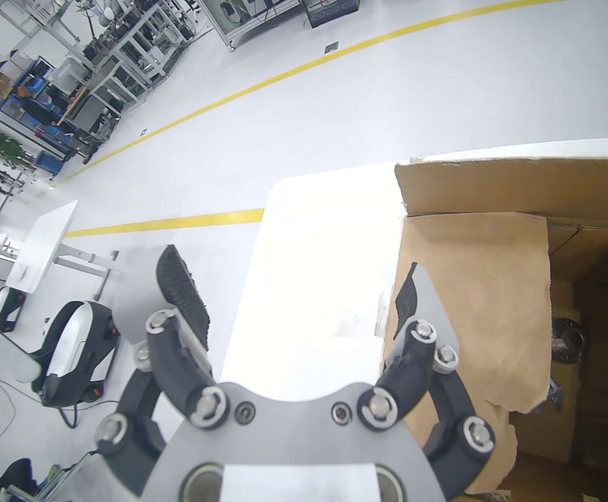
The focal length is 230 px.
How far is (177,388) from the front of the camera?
6.4cm

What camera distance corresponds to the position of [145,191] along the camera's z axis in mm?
2337

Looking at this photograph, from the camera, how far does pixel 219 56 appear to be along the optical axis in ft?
9.40

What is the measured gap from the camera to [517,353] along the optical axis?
16.6 cm

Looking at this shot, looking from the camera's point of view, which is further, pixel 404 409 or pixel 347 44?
pixel 347 44

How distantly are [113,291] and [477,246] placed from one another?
2.47m

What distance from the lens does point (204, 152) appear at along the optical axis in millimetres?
2066

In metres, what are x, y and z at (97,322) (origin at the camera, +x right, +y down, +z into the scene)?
(-1.367, 0.473, 1.481)

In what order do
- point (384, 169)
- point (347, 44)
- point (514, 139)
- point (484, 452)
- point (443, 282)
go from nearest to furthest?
point (484, 452) → point (443, 282) → point (384, 169) → point (514, 139) → point (347, 44)

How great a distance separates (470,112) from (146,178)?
2.87 m

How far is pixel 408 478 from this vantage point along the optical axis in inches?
1.86

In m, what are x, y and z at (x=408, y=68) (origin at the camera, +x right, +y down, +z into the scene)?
(0.697, -1.151, 1.341)

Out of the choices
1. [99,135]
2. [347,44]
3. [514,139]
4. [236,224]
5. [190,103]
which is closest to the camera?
[514,139]

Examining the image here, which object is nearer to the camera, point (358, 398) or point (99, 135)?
point (358, 398)

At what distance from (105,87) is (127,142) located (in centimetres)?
172.5

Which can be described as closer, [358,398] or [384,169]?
[358,398]

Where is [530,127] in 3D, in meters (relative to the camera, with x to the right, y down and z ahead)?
(1.039, -0.557, 0.909)

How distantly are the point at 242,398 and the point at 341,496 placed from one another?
0.03 meters

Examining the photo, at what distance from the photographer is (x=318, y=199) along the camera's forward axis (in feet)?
1.70

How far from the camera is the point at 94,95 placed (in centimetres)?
373.6

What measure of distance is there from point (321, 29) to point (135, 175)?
2.52 meters

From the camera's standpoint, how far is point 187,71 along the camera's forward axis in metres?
3.23

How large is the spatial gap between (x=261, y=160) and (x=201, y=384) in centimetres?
175.2
